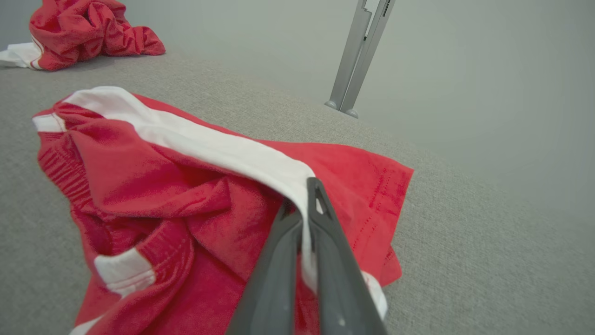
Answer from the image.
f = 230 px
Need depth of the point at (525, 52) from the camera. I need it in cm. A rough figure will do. 42 cm from the camera.
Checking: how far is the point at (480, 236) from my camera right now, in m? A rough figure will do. 0.20 m, roughly.
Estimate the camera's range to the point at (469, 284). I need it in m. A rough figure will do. Approximately 0.16 m.
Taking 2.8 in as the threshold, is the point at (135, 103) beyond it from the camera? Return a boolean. True
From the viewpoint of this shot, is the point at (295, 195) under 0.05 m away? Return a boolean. False
